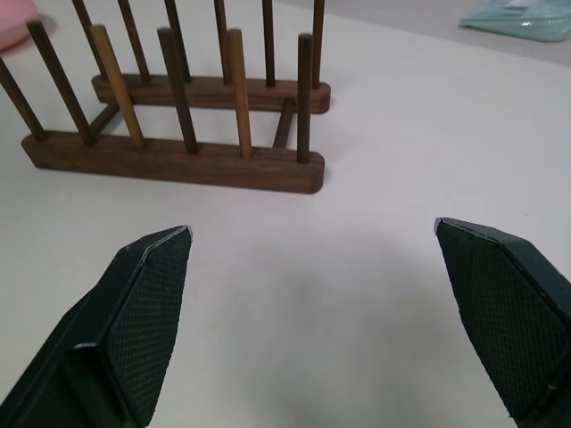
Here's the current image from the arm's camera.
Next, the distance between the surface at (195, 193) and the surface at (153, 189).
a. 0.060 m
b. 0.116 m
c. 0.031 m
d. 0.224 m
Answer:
c. 0.031 m
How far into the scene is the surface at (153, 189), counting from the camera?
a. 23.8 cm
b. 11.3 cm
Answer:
a. 23.8 cm
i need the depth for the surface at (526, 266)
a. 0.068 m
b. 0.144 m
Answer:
a. 0.068 m
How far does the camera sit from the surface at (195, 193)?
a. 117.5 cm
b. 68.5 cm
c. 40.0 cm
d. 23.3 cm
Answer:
d. 23.3 cm
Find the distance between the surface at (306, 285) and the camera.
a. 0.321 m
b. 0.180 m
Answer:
b. 0.180 m
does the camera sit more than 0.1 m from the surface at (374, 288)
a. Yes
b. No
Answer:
a. Yes
